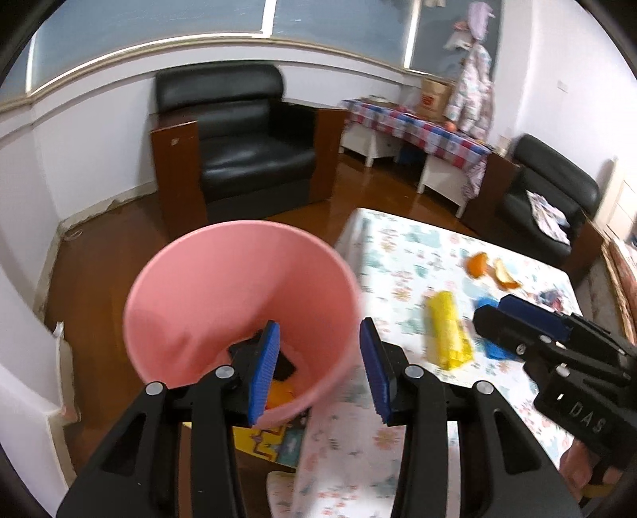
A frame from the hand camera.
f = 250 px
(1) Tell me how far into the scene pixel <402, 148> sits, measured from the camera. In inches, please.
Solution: Roughly 80.2 in.
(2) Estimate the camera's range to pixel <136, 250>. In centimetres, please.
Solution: 92.5 cm from the camera.
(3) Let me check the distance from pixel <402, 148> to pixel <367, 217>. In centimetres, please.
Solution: Roughly 206.9 cm.
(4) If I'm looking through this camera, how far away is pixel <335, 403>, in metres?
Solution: About 0.182 m from the camera.
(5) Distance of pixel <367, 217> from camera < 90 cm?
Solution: yep
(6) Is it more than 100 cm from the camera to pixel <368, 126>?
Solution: yep
